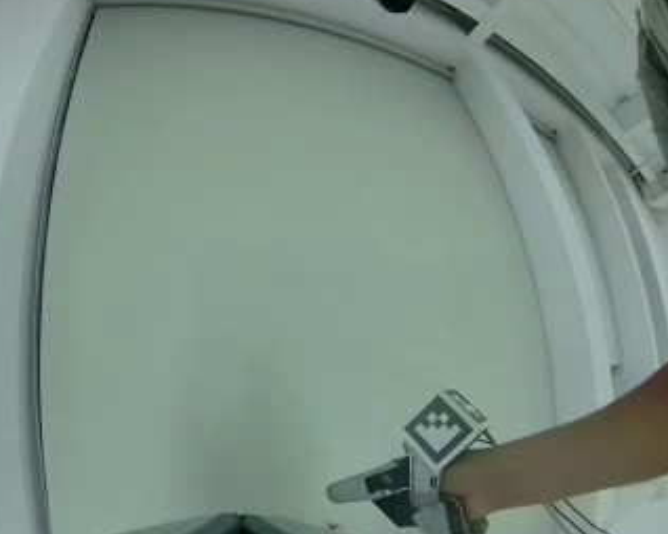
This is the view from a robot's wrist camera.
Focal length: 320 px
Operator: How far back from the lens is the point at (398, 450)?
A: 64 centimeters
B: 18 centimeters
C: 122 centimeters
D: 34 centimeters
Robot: A: 64 centimeters
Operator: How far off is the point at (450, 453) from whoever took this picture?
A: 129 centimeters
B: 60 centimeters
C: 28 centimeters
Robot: C: 28 centimeters
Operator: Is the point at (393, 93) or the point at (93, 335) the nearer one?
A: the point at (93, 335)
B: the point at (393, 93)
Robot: A: the point at (93, 335)
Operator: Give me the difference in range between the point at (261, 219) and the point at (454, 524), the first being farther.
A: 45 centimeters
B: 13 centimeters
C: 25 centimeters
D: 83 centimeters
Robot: A: 45 centimeters
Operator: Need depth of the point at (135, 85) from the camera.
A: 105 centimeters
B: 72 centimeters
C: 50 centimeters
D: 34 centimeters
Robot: B: 72 centimeters
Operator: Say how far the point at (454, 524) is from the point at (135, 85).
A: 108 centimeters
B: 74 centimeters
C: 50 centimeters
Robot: A: 108 centimeters
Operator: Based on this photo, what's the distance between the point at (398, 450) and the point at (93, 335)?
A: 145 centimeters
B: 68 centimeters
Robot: B: 68 centimeters
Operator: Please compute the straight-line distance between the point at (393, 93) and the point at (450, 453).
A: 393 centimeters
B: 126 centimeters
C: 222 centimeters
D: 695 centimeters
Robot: B: 126 centimeters
